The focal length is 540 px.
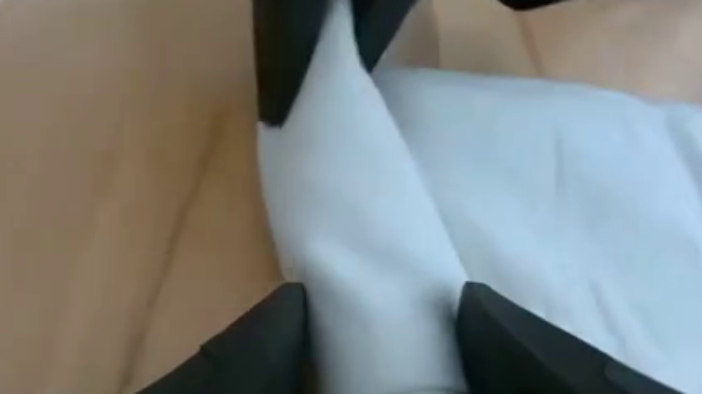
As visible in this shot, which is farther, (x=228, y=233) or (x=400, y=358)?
(x=228, y=233)

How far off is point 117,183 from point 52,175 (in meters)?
0.014

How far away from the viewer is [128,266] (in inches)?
4.09

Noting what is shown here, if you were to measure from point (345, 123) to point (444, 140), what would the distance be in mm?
41

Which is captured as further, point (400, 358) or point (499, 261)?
point (499, 261)

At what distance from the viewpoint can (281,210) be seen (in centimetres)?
10.9

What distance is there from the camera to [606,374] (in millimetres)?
69

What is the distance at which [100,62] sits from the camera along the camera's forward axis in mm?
137

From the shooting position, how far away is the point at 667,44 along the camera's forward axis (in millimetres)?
244

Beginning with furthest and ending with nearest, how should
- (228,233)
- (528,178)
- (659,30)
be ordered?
(659,30) > (528,178) > (228,233)

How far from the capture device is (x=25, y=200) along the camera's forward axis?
0.354ft

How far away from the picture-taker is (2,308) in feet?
0.309

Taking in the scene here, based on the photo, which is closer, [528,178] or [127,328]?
[127,328]

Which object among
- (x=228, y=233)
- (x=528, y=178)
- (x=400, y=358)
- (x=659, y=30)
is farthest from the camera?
(x=659, y=30)

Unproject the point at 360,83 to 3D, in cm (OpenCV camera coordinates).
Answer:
(0.2, -2.6, 12.4)

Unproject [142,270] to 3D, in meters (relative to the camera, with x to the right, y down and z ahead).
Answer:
(-0.041, 0.014, 0.104)

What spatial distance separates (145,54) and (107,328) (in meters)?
0.079

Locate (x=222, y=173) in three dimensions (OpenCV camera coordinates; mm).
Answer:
(-30, -5, 125)

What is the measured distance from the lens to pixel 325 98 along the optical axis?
120 mm

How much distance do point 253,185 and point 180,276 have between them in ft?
0.097

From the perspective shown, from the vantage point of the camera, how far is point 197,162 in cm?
12.5

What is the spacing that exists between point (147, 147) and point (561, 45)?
0.164 m

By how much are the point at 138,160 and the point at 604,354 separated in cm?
9.9
